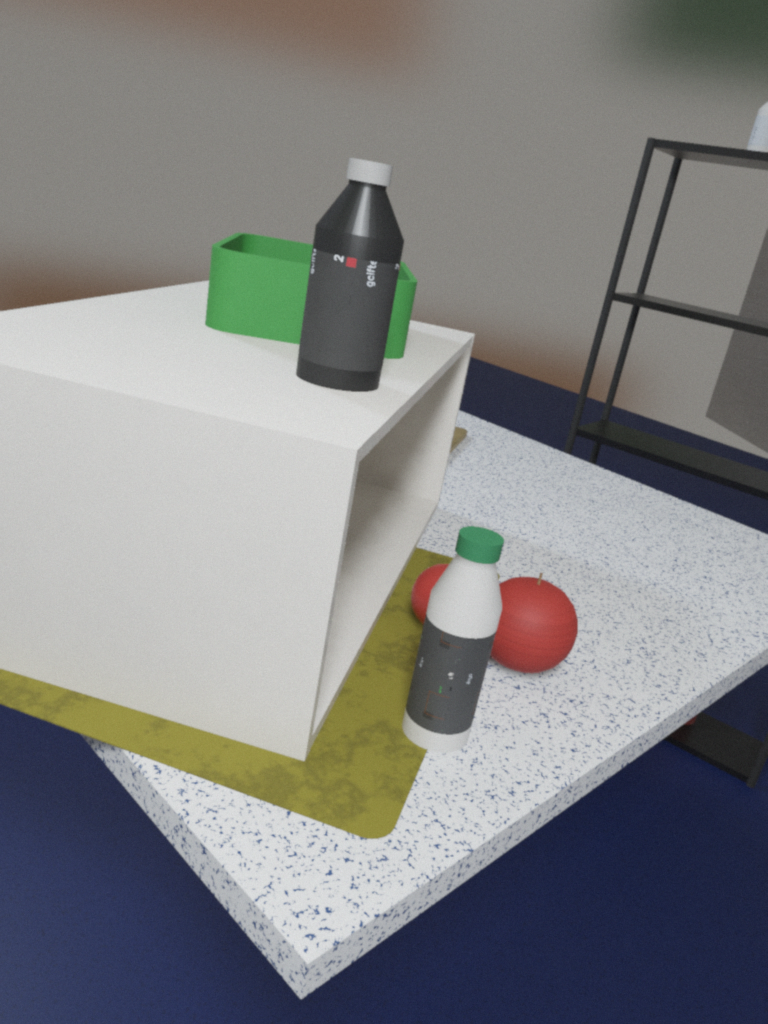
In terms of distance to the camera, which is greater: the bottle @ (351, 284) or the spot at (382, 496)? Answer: spot at (382, 496)
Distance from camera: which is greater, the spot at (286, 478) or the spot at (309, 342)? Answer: spot at (309, 342)
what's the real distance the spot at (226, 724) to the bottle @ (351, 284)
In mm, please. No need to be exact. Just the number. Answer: 304
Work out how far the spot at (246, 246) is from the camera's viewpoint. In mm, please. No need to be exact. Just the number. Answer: 859
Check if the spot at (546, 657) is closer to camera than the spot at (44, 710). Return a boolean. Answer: False
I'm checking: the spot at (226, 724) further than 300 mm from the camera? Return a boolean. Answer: True
